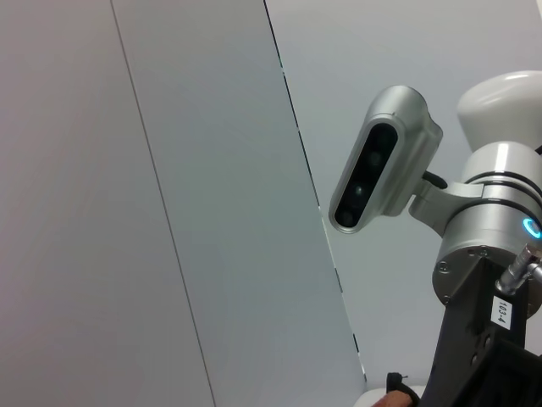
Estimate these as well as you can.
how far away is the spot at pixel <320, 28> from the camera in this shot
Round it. About 87 cm from the camera.
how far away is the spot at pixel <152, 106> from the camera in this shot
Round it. About 60 cm from the camera.
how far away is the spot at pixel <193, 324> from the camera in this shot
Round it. About 58 cm from the camera.
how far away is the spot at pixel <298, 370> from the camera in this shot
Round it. About 74 cm from the camera.
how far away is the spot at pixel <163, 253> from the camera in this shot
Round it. About 56 cm from the camera.
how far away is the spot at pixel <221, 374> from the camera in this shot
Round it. About 60 cm from the camera.
